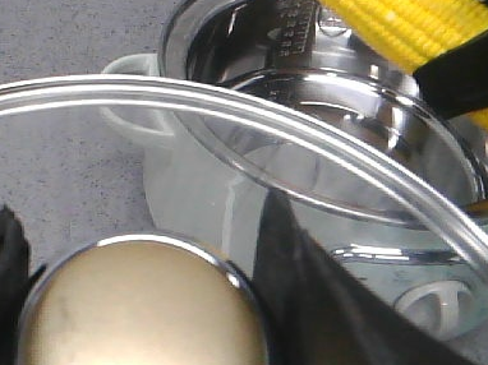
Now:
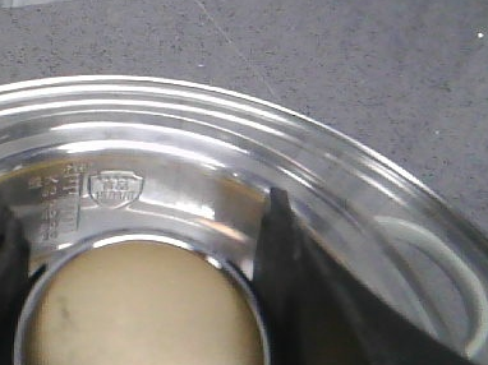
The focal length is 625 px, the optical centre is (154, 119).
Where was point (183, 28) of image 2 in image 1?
out of view
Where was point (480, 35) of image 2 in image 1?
out of view
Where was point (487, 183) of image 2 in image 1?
out of view
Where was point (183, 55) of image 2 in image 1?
out of view
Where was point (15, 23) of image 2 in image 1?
out of view
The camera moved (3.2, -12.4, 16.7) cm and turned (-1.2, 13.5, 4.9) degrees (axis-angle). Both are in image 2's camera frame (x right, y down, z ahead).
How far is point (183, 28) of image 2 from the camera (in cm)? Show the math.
Same point in image 1: out of view, so can't triangulate
Estimated depth ≈ 59.3 cm
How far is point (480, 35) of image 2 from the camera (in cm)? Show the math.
Same point in image 1: out of view, so can't triangulate
Estimated depth ≈ 64.8 cm
